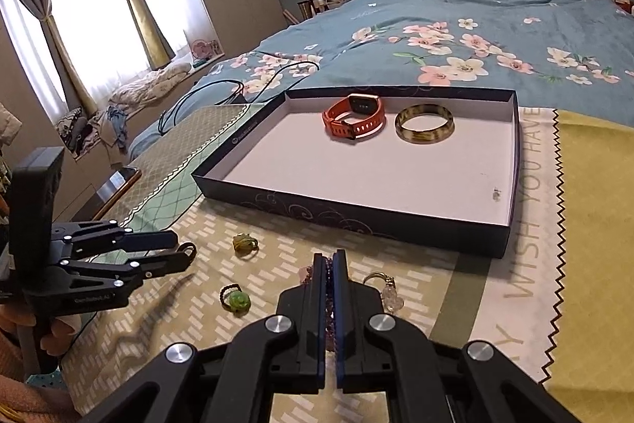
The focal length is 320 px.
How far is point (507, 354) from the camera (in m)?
0.13
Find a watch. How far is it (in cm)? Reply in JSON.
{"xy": [365, 105], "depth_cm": 35.7}
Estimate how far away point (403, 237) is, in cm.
21.3
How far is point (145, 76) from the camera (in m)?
2.11
